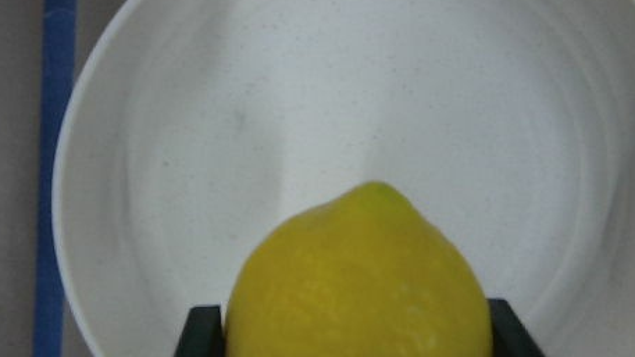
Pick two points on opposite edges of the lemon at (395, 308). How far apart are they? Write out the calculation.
Real size ≈ 5.5 cm
Endpoints: (228, 308), (487, 308)
Size in the image = 487 - 228 = 259 px
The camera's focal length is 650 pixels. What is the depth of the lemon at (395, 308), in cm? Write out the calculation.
Depth = focal length × real size / size in the image = 650 × 5.5 / 259 = 13.8 cm
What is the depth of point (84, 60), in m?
0.208
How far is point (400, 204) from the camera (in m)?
0.148
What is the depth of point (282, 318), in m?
0.134
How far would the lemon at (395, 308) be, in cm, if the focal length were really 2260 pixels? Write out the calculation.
Depth = focal length × real size / size in the image = 2260 × 5.5 / 259 = 48.0 cm
